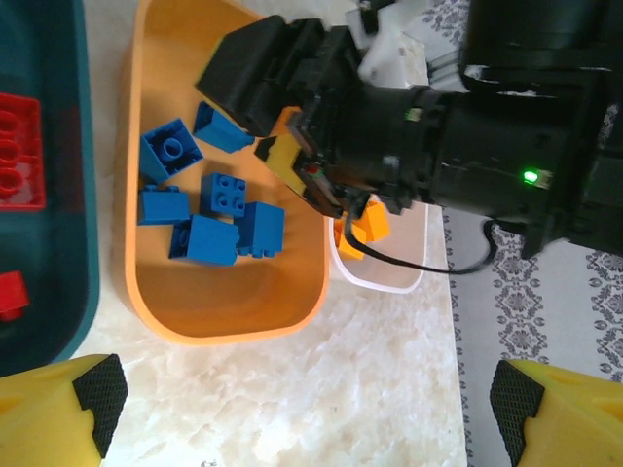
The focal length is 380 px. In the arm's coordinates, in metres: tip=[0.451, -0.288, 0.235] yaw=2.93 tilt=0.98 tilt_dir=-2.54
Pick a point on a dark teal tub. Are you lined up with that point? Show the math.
Dark teal tub: pixel (51, 243)
Where the gripper would land if it went straight down: (64, 333)
Gap right in the picture: about -0.016 m
Gap up in the picture: about 0.055 m
Picture right, in the arm's axes = (cos(yaw), sin(yaw)) = (cos(2.93), sin(2.93)) = (-0.978, 0.210)
Picture up, in the arm's axes = (-sin(yaw), cos(yaw)) = (-0.210, -0.978)
Move = gap right * picture right + gap up * picture up = -0.016 * (-0.978, 0.210) + 0.055 * (-0.210, -0.978) = (0.004, -0.057) m
Target = tip + move = (0.451, -0.288) + (0.004, -0.057) = (0.455, -0.345) m
Length of the move = sqrt(0.004^2 + (-0.057)^2) = 0.057 m
Lined up (within 0.02 m)? 0.057 >= 0.02, so no
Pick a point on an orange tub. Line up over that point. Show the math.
Orange tub: pixel (258, 299)
Where the gripper would land if it went straight down: (64, 333)
Gap right in the picture: about 0.142 m
Gap up in the picture: about 0.026 m
Picture right, in the arm's axes = (cos(yaw), sin(yaw)) = (cos(2.93), sin(2.93)) = (-0.978, 0.210)
Picture up, in the arm's axes = (-sin(yaw), cos(yaw)) = (-0.210, -0.978)
Move = gap right * picture right + gap up * picture up = 0.142 * (-0.978, 0.210) + 0.026 * (-0.210, -0.978) = (-0.144, 0.004) m
Target = tip + move = (0.451, -0.288) + (-0.144, 0.004) = (0.307, -0.284) m
Length of the move = sqrt((-0.144)^2 + 0.004^2) = 0.144 m
Lined up already (within 0.02 m)? 0.144 >= 0.02, so no
